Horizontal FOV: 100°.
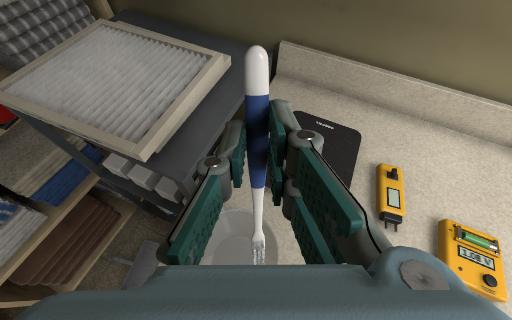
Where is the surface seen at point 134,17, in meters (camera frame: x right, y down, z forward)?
(-0.369, -0.432, 0.648)

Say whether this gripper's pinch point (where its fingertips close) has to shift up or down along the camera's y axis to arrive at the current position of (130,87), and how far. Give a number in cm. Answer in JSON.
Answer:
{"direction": "up", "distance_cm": 13.6}

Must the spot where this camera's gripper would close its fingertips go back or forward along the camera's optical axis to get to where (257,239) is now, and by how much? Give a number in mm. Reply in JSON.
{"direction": "forward", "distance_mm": 69}

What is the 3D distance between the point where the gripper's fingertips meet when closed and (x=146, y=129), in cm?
33.1

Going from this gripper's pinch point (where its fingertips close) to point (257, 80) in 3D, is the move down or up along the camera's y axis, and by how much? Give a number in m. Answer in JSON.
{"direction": "up", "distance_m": 0.034}

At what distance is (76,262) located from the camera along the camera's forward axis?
3.271 ft

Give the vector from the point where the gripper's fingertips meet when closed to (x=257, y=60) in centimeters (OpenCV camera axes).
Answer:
(0.0, -4.3, -1.7)

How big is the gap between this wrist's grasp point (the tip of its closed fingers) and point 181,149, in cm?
31.7

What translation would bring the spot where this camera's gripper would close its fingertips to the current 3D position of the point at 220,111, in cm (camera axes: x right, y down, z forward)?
(-7.8, -9.6, 33.5)

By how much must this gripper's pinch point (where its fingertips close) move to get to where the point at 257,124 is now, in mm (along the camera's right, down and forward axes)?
(0, -12, 0)

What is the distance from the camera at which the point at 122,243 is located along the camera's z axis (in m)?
1.200

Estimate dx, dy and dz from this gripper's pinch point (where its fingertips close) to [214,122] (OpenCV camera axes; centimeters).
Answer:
(-8.8, -6.9, 31.9)

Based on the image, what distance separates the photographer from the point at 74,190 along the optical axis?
2.822ft

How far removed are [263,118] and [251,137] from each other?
1.5 cm

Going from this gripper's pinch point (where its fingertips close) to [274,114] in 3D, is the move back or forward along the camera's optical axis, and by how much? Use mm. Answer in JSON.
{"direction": "back", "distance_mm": 18}

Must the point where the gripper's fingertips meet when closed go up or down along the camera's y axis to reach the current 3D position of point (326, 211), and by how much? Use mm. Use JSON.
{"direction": "down", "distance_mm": 25}

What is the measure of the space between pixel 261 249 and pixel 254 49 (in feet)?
0.573

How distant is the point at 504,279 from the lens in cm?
34.0

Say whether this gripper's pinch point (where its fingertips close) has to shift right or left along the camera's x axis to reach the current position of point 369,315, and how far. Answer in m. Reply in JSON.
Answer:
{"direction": "right", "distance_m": 0.016}
